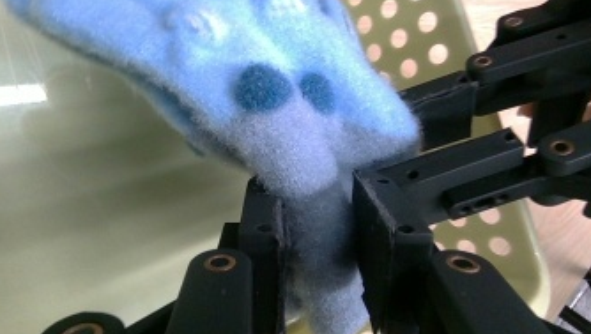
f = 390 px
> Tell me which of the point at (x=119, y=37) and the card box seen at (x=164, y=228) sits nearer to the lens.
No card box in view
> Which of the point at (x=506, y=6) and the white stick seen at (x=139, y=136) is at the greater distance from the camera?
Not in this picture
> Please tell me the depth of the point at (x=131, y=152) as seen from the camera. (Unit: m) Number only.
0.157
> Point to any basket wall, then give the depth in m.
(x=404, y=20), 0.183m
